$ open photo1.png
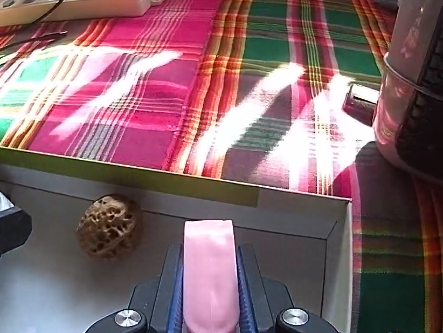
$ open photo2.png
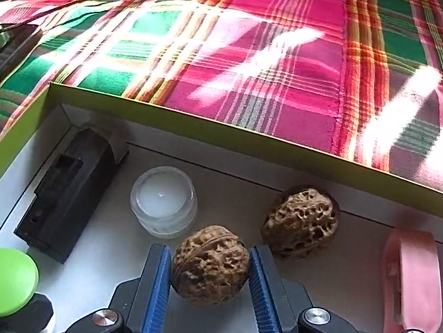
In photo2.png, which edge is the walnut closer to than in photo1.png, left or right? right
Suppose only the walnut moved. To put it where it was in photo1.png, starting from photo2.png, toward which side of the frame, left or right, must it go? left
